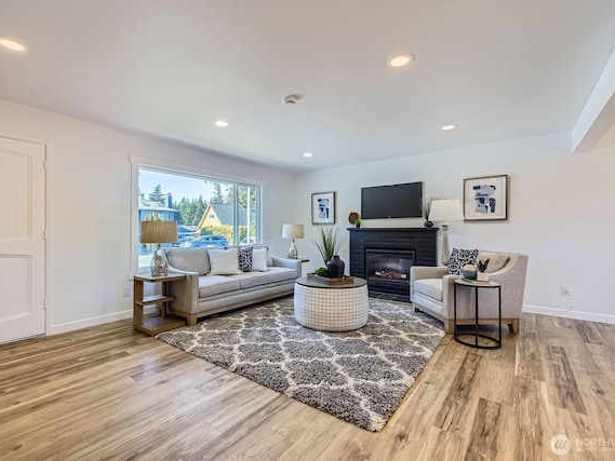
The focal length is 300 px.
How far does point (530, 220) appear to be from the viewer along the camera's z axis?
3973 millimetres

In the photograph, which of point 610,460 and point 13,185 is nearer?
point 610,460

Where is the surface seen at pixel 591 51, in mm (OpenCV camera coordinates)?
(1881, -1187, 2002)

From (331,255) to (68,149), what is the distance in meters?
3.44

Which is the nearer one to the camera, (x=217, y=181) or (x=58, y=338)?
(x=58, y=338)

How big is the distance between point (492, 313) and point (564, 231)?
5.44 feet

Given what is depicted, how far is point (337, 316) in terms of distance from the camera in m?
3.14

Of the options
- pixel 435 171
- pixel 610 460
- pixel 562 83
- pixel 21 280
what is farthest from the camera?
pixel 435 171

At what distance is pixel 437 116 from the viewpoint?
3.18 metres

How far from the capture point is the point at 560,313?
3791 mm

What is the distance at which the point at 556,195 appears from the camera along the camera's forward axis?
381 centimetres

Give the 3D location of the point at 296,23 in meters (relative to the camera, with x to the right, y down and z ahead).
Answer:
(-0.06, -1.20, 1.74)

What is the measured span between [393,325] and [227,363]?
6.06ft

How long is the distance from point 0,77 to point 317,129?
9.25 feet

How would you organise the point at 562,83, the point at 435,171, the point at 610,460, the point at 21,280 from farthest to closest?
1. the point at 435,171
2. the point at 21,280
3. the point at 562,83
4. the point at 610,460

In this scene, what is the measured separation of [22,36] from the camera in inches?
72.9

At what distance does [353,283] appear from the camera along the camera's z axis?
11.1ft

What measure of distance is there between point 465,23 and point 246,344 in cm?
292

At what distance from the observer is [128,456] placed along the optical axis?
58.1 inches

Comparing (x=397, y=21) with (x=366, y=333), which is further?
(x=366, y=333)

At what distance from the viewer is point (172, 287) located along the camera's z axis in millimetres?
3657

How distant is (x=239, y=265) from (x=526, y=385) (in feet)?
11.6

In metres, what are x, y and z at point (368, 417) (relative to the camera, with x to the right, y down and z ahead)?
(0.35, 1.09, 1.75)
